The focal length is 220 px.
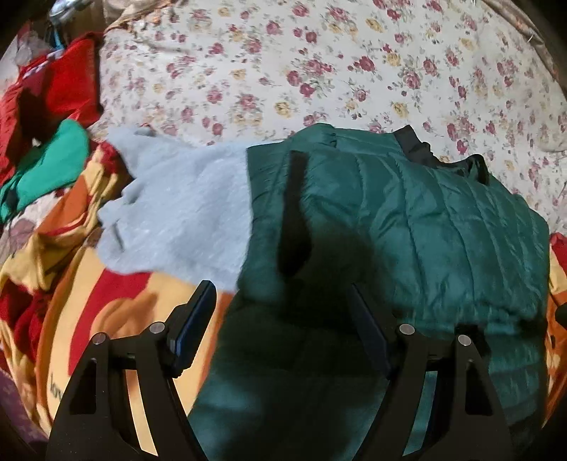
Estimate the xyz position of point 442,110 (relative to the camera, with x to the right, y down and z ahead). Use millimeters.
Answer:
(244, -183, 224)

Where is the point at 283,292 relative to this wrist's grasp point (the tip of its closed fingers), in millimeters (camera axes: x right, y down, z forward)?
(2, 9, 26)

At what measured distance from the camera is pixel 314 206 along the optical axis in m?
0.148

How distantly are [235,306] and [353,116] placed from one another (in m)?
0.276

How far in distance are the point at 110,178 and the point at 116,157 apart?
35 mm

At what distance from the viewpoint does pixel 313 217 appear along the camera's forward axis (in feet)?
0.473

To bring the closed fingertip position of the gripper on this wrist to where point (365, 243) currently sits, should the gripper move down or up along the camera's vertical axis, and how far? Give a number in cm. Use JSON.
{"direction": "up", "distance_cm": 2.7}

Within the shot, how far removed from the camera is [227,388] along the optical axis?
0.385 ft

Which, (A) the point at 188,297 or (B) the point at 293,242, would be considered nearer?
(B) the point at 293,242

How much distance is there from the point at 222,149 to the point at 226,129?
5.7 cm

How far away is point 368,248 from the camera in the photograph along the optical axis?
5.91 inches

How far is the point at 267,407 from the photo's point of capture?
10.9 cm

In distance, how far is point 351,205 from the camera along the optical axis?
15.7cm

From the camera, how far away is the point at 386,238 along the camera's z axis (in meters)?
0.153

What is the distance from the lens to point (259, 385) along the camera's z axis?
0.120m

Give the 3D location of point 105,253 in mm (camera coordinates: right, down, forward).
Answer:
(-215, 26, 205)

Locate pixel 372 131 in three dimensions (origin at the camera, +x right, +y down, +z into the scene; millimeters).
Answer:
(127, -141, 262)

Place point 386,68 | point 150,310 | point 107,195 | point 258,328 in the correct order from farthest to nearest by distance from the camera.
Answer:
1. point 107,195
2. point 386,68
3. point 150,310
4. point 258,328

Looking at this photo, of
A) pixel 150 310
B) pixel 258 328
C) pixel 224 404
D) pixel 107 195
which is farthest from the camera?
pixel 107 195

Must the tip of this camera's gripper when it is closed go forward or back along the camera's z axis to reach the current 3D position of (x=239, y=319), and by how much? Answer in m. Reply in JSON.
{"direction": "forward", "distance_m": 0.022}

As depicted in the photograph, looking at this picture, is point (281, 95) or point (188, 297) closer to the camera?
point (188, 297)

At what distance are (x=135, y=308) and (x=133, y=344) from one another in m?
0.150

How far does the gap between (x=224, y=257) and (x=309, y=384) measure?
0.462 ft

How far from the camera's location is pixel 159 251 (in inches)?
7.09

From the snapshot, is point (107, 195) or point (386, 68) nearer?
point (386, 68)

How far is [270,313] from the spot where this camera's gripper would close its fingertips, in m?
0.034

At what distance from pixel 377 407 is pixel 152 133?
1.490 feet
